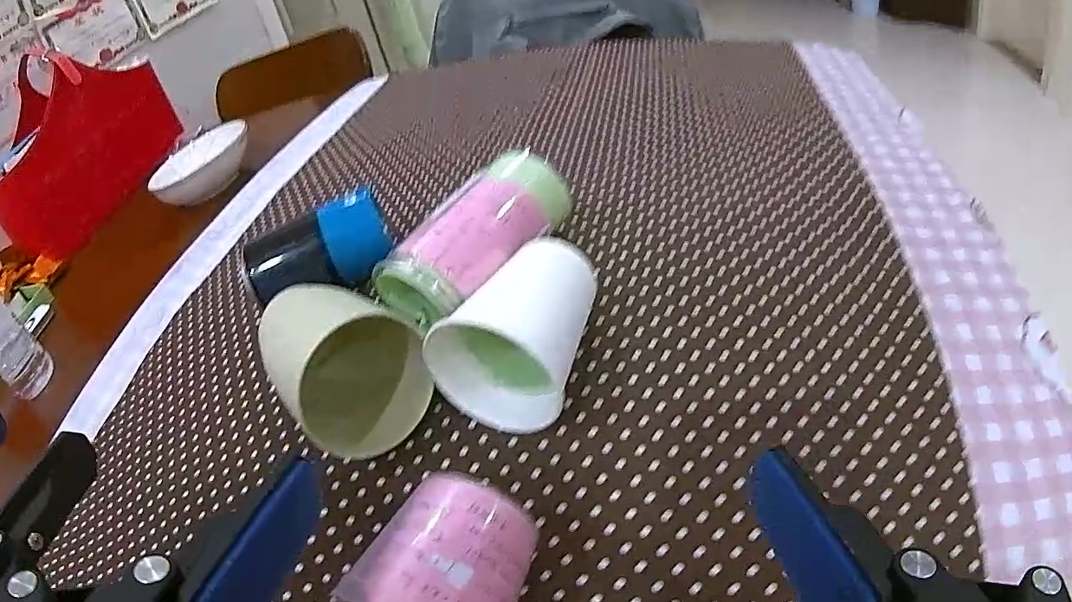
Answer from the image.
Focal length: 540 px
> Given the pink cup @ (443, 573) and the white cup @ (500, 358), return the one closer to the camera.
The pink cup is nearer the lens.
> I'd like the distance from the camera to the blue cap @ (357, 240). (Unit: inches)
Roughly 14.0 in from the viewpoint.
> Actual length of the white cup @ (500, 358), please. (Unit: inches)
My estimate is 4.0 in.
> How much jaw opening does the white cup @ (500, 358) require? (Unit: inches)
Somewhere near 2.5 in.
